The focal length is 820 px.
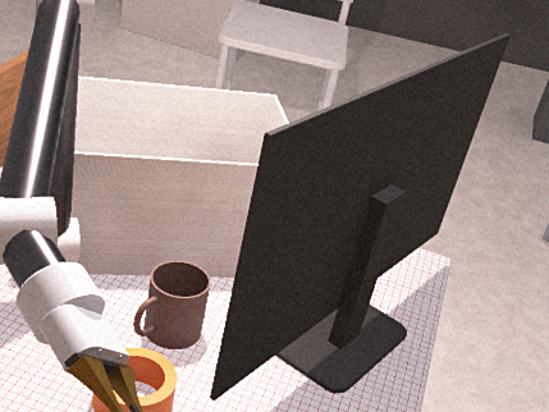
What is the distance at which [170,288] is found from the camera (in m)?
1.25

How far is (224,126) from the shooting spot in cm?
150.8

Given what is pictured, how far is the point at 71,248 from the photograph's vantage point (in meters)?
1.16

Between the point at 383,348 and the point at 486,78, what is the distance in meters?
0.46

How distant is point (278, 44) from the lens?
2.79 meters

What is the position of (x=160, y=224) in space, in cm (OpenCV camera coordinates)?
(-17.8, 2.9, 128.9)

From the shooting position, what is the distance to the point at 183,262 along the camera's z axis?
122.4 centimetres

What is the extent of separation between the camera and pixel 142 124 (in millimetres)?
1473

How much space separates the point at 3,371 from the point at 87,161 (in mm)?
317

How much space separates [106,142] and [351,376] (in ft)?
2.02

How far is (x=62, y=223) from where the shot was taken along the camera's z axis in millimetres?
1145

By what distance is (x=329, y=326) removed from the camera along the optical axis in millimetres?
1301

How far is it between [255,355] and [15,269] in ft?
1.35

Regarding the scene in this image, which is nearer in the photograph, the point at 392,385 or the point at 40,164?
the point at 40,164

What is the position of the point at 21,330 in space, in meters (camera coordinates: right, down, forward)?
(-0.363, 0.179, 1.179)

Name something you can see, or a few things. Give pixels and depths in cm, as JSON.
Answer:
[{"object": "monitor", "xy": [348, 220], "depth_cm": 110.9}, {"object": "mug", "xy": [173, 312], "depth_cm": 116.7}]
